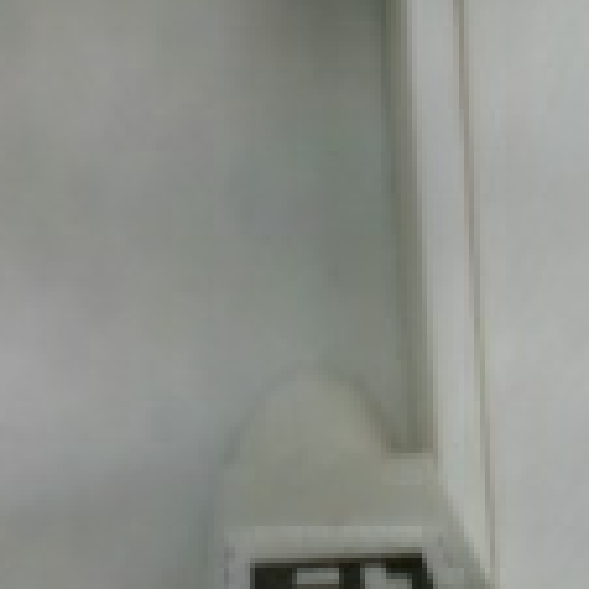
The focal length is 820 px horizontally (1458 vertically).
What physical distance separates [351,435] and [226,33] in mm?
43

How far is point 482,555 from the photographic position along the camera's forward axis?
120 mm

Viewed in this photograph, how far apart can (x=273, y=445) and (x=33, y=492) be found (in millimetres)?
43

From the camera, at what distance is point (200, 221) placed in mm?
140

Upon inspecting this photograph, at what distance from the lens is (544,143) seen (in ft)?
0.368

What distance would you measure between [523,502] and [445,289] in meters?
0.022

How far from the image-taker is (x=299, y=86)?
13.7 centimetres

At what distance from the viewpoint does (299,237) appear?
0.140 metres

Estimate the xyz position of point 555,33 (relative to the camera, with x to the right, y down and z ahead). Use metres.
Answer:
(0.035, -0.019, 0.110)

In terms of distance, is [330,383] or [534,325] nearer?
[534,325]

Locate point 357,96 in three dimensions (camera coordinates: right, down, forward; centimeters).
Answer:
(1.0, -1.8, 13.7)

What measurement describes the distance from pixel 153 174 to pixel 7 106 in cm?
2.4

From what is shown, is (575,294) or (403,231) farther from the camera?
(403,231)

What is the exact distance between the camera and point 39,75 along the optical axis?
0.136m

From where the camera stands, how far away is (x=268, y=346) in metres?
0.143

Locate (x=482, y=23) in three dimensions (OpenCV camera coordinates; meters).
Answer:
(0.025, -0.020, 0.110)

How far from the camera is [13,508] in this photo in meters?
0.146

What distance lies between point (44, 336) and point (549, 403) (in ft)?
0.274

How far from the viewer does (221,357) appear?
5.62 inches

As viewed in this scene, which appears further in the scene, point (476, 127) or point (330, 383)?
point (330, 383)
